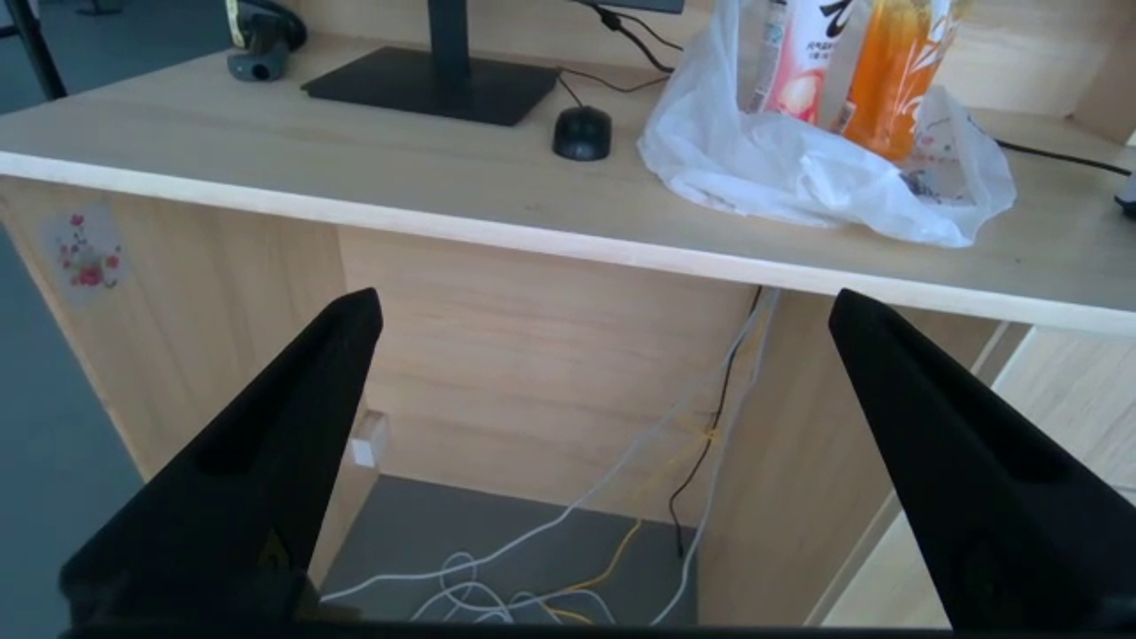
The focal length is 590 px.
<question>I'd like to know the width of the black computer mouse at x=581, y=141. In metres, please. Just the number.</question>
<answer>0.051</answer>
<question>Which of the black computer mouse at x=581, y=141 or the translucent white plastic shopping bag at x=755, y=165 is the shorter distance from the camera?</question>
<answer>translucent white plastic shopping bag</answer>
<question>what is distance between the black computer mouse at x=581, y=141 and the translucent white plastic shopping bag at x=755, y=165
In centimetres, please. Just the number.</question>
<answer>15.8</answer>
